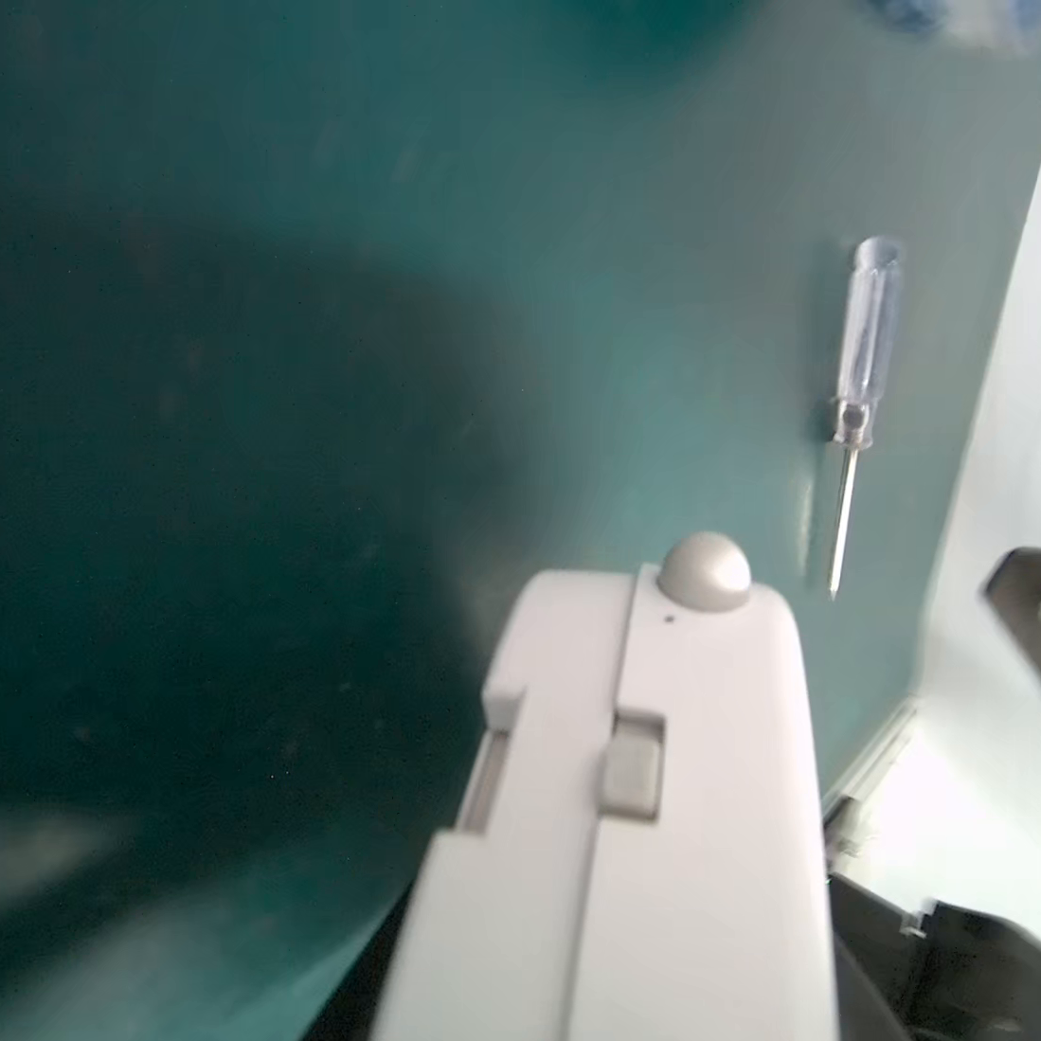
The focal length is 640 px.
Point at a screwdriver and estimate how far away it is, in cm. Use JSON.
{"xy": [874, 286], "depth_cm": 23.8}
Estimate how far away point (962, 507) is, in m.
0.58
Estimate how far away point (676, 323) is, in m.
0.16
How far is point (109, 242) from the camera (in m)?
0.07
